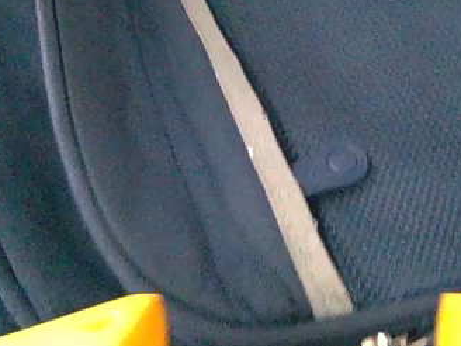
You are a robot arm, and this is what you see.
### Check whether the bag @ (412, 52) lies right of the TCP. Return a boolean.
True

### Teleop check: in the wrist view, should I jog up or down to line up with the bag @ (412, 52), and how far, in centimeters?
Roughly 1.5 cm up.

